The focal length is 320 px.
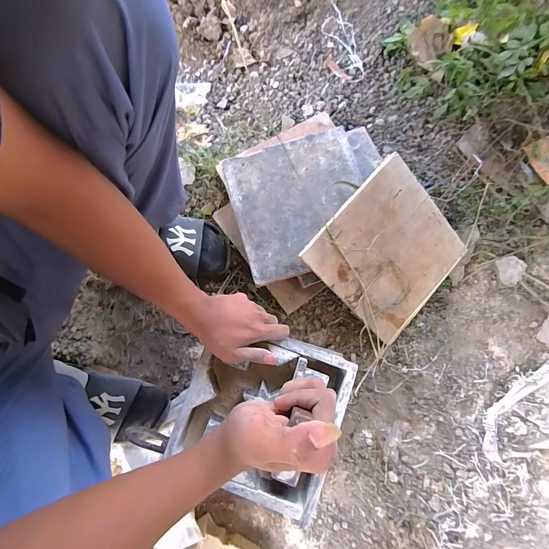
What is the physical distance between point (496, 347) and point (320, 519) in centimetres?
44.8

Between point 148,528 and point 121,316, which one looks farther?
point 121,316

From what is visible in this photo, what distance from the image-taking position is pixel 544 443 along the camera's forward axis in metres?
0.556

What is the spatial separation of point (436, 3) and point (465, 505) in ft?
3.218

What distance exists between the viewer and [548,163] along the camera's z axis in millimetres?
604

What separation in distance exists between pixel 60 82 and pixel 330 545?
729 mm

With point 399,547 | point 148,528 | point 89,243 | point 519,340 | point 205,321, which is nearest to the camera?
point 148,528

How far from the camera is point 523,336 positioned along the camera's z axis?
599 mm

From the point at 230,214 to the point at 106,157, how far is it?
0.337 metres

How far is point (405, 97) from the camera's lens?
67.2 centimetres

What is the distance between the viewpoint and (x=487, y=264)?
24.49 inches

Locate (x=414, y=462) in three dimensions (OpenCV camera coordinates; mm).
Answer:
(253, 338, 573)

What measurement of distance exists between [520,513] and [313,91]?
2.909 feet

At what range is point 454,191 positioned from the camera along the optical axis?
25.52 inches

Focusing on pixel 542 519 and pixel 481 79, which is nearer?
pixel 542 519

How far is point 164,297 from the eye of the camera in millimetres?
388

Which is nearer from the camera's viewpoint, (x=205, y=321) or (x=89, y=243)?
(x=89, y=243)

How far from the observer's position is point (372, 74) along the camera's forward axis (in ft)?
2.223

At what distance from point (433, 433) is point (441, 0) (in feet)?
2.871

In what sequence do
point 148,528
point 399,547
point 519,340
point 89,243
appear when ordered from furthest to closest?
point 519,340, point 399,547, point 89,243, point 148,528

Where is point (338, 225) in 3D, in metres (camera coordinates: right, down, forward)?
(0.104, -0.081, 0.521)

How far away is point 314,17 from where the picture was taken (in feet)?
2.297

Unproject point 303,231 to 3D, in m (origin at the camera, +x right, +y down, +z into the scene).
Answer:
(0.052, -0.078, 0.574)
